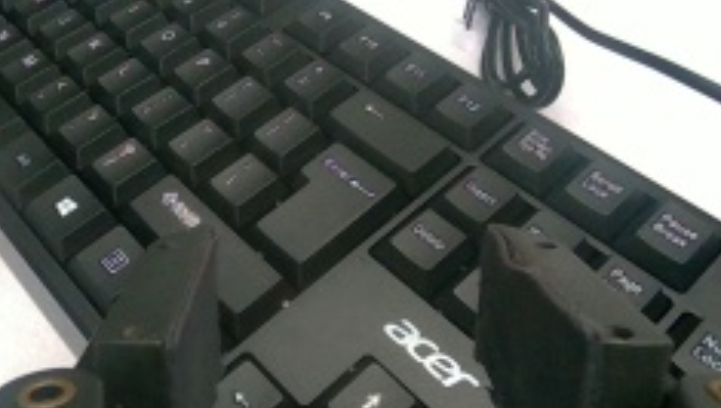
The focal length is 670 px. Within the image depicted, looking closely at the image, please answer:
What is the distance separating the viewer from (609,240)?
16.3 centimetres

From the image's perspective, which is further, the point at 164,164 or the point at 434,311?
the point at 164,164

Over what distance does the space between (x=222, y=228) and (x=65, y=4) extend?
4.49 inches

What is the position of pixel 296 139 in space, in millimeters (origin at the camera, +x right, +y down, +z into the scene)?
(-18, -17, 178)

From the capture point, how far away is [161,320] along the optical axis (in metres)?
0.074

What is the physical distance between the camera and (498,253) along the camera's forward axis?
9.5cm

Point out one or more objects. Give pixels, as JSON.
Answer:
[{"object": "black coiled USB cable", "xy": [529, 19]}]

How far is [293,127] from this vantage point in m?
0.181

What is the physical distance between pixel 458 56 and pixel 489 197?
0.086 m

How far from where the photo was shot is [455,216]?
16.4 cm

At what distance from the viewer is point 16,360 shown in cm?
15.9

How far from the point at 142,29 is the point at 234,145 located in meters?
0.062

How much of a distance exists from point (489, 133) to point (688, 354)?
2.85 inches

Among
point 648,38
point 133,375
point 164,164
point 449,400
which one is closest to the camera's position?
point 133,375

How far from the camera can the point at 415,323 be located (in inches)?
5.88

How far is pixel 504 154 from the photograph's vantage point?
17.6 cm

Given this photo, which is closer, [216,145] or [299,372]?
[299,372]

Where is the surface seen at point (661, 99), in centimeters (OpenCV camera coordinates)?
(9.3, -3.2, 22.2)
